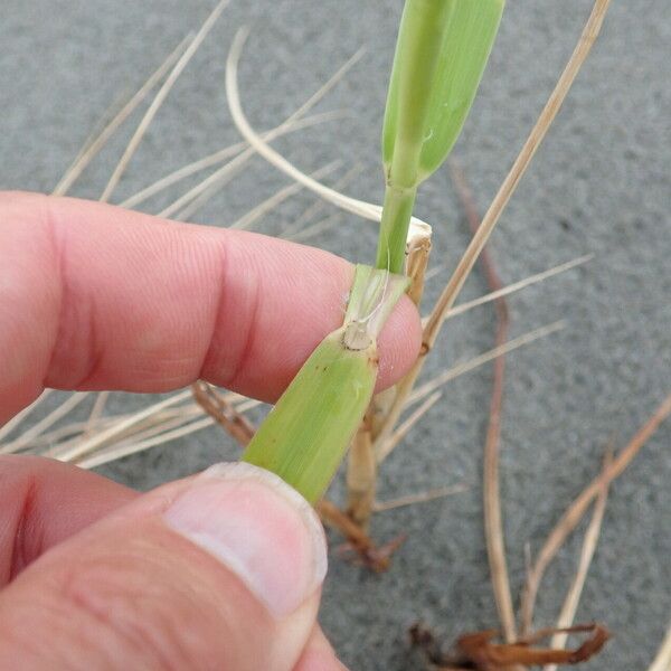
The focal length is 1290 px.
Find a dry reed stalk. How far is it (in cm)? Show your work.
Pixel: (493, 426)
Endpoints: (453, 161), (507, 641)
Apparent span = sqrt((507 - 453)**2 + (641 - 161)**2) = 483 px
True span ~ 11.0 cm
Depth = focal length * true span / apparent span = 1290 * 11.0 / 483 = 29.4 cm
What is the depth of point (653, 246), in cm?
32.9
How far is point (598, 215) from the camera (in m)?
0.33
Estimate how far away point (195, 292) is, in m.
0.22
